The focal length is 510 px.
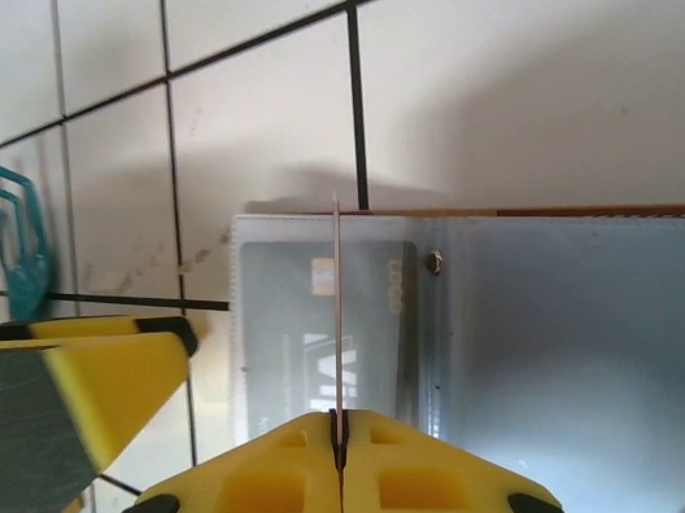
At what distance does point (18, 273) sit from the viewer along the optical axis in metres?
0.31

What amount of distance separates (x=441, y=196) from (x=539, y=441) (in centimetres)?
7.0

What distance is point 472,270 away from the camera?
13.5 centimetres

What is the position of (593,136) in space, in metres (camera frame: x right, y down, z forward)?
(0.061, -0.029, 0.124)

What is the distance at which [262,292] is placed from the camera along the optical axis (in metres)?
0.16

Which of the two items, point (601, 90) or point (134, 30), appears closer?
point (601, 90)

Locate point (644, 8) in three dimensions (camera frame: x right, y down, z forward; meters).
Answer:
(0.068, -0.056, 0.116)

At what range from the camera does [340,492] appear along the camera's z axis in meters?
0.07

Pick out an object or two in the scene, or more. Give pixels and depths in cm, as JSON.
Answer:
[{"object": "open wallet", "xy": [590, 312], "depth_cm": 11.8}]

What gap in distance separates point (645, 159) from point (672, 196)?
1.0 cm

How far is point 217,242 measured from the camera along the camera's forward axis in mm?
210

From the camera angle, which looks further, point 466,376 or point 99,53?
point 99,53

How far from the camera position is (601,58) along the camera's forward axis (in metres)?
0.12

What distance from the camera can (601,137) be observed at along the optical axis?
0.404ft

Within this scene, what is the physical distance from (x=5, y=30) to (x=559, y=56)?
0.35 metres

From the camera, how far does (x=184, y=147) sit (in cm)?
21.9

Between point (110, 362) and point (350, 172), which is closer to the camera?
point (110, 362)

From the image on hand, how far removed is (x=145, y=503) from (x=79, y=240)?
0.831ft
